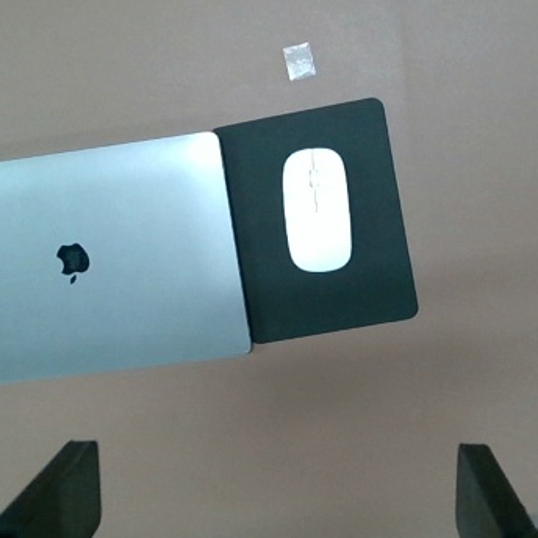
Left or right of the gripper: the shut silver laptop?
A. right
B. left
B
Robot, how far are your fingertips from the white mouse?
A. 0.202 meters
B. 0.400 meters
B
In gripper-forward terms, how far away is the shut silver laptop from the tips?
A. 0.397 meters
B. 0.727 meters
A
